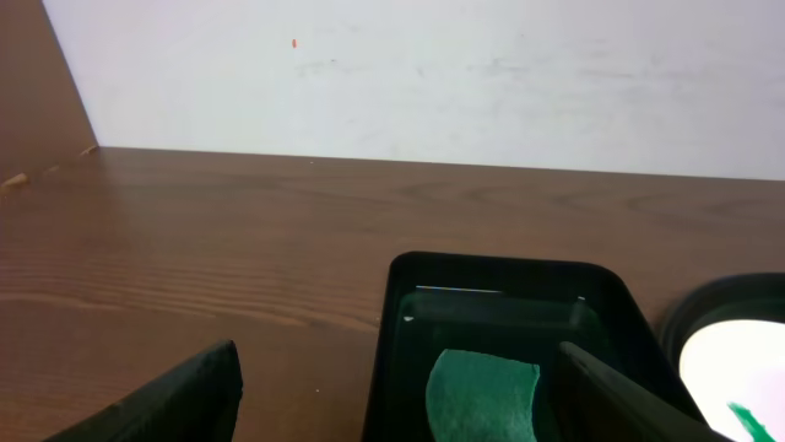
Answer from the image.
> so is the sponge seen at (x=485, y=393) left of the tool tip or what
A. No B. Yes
A.
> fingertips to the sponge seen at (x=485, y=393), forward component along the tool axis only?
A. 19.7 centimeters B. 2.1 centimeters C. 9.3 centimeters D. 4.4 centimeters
C.
